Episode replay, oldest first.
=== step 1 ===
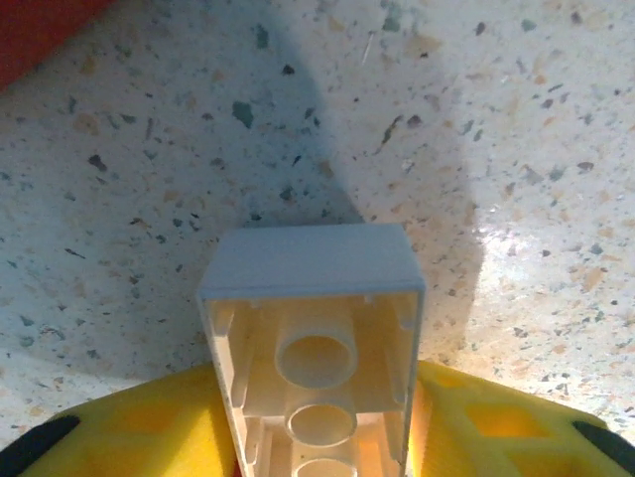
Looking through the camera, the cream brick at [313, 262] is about 6.0 cm away.
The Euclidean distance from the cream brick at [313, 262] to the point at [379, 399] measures 3.0 cm.
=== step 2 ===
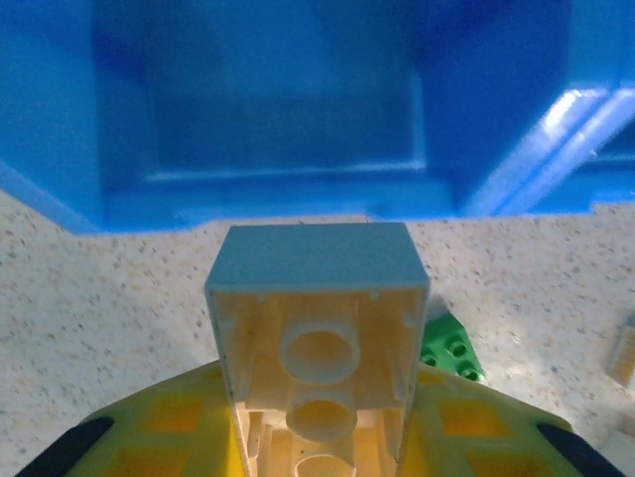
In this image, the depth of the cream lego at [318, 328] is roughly 6.3 cm.
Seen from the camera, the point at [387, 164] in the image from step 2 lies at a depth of 18.7 cm.
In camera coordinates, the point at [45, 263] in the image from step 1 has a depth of 7.7 cm.
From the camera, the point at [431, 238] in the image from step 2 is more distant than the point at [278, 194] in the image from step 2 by 6.1 cm.
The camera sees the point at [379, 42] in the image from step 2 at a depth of 17.8 cm.
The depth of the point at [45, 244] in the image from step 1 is 7.5 cm.
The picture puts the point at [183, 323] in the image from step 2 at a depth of 20.6 cm.
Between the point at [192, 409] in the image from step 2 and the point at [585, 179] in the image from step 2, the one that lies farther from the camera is the point at [585, 179] in the image from step 2.
